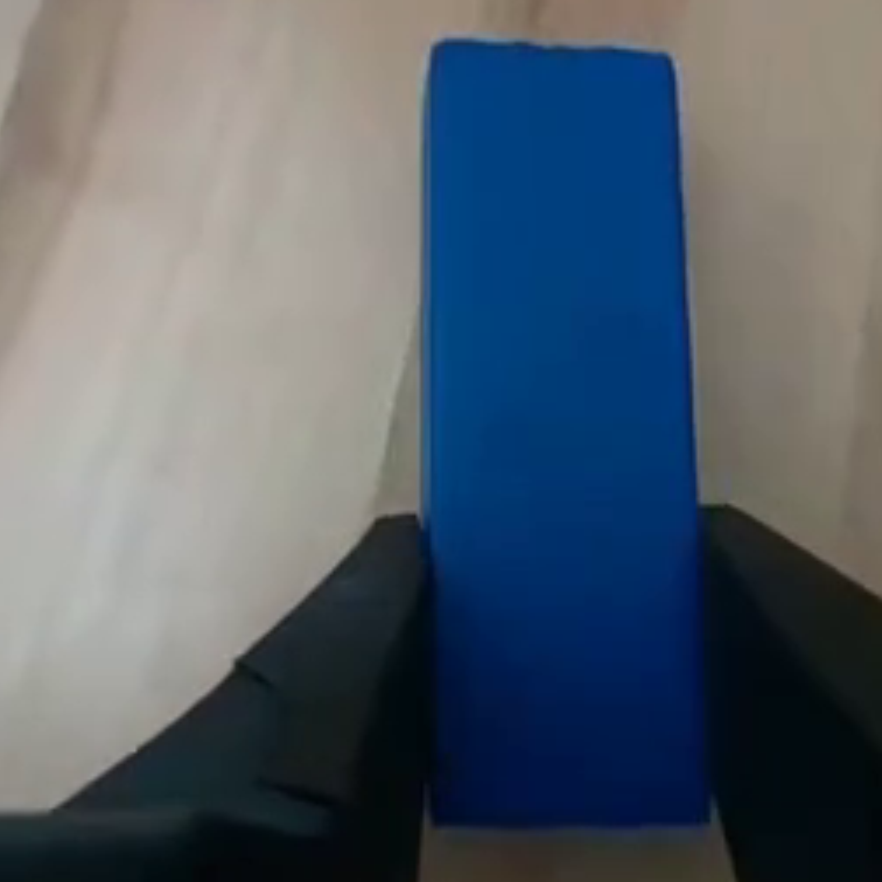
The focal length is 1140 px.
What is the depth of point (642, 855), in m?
0.093
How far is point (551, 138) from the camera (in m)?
0.096
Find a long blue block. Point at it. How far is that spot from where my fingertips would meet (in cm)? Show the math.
Where the fingertips would meet: pixel (530, 586), depth ≈ 11.0 cm
Long blue block: pixel (561, 421), depth ≈ 9.1 cm
Forward = object depth - fingertip depth = 9.1 - 11.0 = -1.9 cm
Right of the fingertips ≈ 0.1 cm
Down from the fingertips ≈ -1.6 cm
Distance = √(forward² + right² + down²) = √((-1.9)² + 0.1² + (-1.6)²) = 2.5 cm
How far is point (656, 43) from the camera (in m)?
0.103
